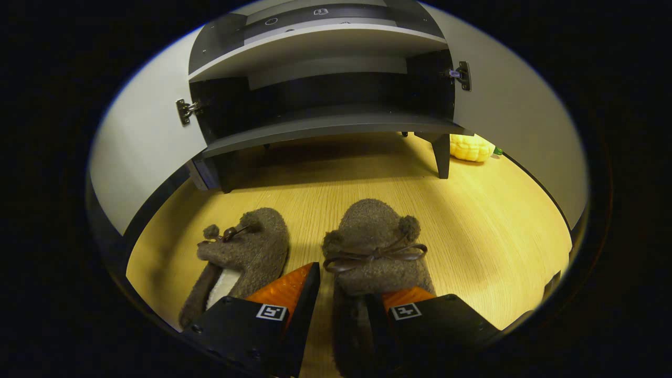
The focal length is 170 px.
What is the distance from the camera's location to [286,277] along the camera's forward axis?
112mm

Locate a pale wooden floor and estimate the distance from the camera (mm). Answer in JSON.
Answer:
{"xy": [473, 220], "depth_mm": 196}

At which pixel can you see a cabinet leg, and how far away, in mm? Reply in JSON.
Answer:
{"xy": [442, 154], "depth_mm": 262}

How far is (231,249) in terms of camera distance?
5.00 inches

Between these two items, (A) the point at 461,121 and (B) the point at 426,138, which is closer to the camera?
(A) the point at 461,121

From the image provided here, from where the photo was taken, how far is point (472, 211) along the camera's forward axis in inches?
8.31

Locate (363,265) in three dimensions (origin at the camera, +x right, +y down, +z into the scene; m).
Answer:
(0.020, 0.060, 0.112)

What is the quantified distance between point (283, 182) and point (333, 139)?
264 millimetres

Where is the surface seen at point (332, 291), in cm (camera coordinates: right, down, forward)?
(-0.5, 12.3, 15.7)

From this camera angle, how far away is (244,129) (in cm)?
30.0

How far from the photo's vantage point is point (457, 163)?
1.091ft

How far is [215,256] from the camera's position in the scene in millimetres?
114

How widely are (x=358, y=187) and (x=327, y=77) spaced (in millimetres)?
385

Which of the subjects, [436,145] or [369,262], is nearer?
[369,262]

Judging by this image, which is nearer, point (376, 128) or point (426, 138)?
point (376, 128)

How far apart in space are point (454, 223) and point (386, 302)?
0.20 m

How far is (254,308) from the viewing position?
0.06m

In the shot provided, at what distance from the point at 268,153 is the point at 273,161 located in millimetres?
86

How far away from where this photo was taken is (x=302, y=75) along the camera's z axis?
1.222 ft
